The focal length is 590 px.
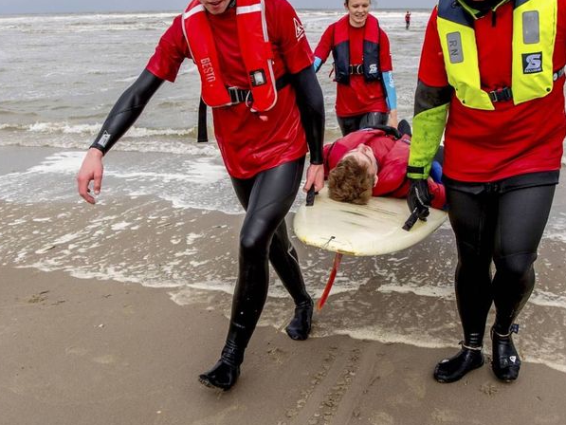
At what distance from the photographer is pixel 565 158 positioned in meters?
7.53

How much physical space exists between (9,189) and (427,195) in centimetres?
510

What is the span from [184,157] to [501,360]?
226 inches

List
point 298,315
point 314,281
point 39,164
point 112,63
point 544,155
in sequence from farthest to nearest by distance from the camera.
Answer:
point 112,63
point 39,164
point 314,281
point 298,315
point 544,155

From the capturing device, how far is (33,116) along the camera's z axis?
37.6 ft

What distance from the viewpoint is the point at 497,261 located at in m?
2.83

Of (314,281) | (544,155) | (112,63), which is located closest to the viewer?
(544,155)

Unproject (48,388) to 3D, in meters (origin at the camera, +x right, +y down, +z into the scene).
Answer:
(-1.22, 0.91, 3.09)

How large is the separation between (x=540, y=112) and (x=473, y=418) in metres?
1.44

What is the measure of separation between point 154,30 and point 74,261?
34123 mm

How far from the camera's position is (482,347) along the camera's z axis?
321cm

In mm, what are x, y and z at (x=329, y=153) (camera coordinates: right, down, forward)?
(369, -473, 4733)

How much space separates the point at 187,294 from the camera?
4.10m

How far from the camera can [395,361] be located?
329 cm

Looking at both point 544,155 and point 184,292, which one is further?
point 184,292

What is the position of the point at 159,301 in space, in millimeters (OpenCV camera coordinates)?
(-834, 598, 4015)

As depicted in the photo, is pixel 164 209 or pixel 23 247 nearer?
pixel 23 247

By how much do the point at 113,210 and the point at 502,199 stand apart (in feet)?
13.3

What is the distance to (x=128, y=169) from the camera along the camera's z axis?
744 centimetres

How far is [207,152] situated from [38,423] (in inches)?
233

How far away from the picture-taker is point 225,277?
4363mm

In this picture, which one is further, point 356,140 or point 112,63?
point 112,63

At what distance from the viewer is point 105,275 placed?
14.4 feet
